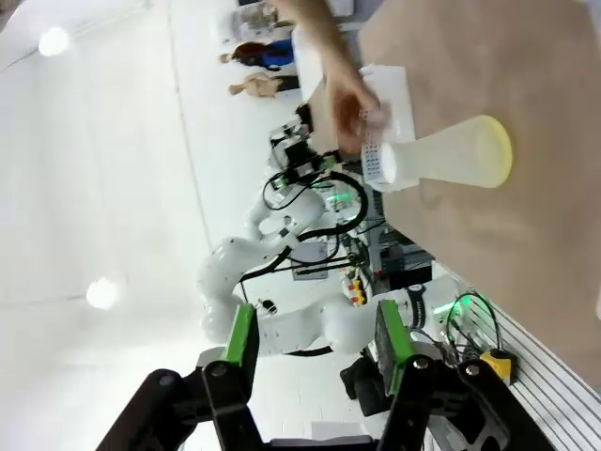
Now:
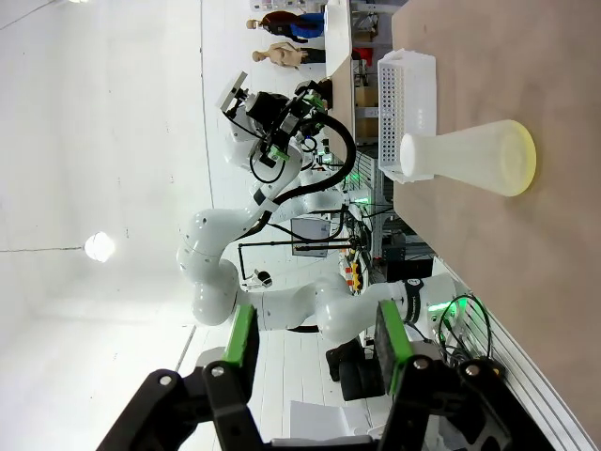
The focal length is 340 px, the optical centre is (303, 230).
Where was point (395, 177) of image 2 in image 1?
[383, 188]
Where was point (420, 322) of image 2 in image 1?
[427, 326]
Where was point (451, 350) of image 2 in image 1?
[461, 349]
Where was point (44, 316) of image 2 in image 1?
[54, 369]
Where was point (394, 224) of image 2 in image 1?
[390, 236]
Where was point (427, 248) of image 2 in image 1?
[425, 255]
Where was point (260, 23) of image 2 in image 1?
[232, 57]
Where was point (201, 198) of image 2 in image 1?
[196, 237]
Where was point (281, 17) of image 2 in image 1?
[251, 48]
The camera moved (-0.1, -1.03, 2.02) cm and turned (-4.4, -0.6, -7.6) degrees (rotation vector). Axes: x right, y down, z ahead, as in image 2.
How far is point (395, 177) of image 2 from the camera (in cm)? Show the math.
Same point in image 1: (383, 188)
Lens distortion: small
Corrected for the turn = (383, 188) rotated by (4.4, 0.6, 7.6) degrees = (394, 173)
Shift in y = 173 - 177 = -4 px, too small to triangulate
Estimated depth ~ 74.5 cm
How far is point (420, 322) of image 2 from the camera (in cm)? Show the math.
Same point in image 1: (427, 326)
Lens distortion: too large to triangulate
Estimated depth ~ 88.2 cm
